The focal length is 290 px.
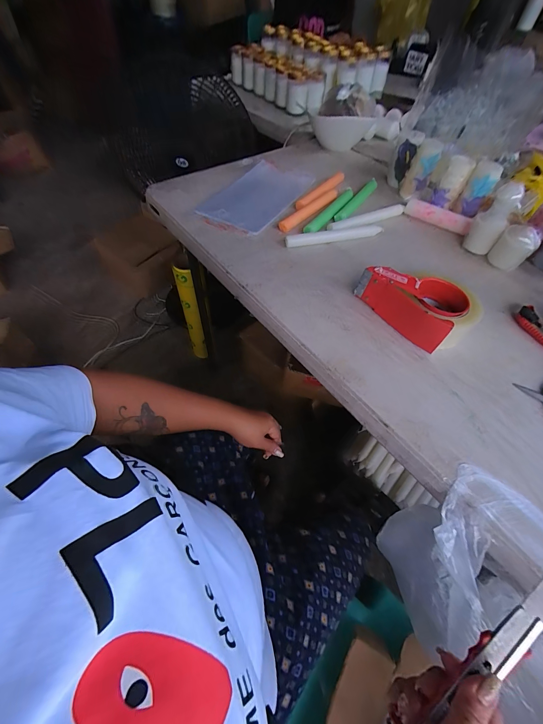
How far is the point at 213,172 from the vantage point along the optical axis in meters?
0.739

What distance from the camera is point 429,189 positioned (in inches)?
27.39

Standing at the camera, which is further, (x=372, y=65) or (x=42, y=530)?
(x=372, y=65)

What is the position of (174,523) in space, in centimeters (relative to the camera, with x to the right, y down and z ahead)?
(-7.1, 11.9, 21.7)

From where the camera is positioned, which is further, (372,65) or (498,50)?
(498,50)

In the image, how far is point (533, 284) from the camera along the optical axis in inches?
21.68

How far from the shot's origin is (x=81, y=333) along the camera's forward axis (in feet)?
4.620

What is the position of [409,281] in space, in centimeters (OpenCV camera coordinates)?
(21.1, -12.3, 44.8)

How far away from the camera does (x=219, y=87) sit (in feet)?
2.556

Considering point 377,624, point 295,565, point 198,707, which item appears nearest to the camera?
point 198,707

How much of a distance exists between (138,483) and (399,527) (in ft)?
1.290

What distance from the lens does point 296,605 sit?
381 mm

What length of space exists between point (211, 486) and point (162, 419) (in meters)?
0.150

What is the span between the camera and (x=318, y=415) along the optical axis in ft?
3.222

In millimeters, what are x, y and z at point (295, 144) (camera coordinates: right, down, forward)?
(71, -656, 890)

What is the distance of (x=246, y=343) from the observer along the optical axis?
114.8cm

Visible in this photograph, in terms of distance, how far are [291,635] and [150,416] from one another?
0.320 metres

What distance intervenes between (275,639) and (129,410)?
326mm

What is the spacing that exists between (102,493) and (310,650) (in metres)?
0.357

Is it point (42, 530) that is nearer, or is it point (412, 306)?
point (42, 530)

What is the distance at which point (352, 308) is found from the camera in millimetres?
487

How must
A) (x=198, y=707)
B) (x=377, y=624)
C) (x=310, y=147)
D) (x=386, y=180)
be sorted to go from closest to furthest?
1. (x=198, y=707)
2. (x=377, y=624)
3. (x=386, y=180)
4. (x=310, y=147)

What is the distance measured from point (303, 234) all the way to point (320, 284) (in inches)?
5.22
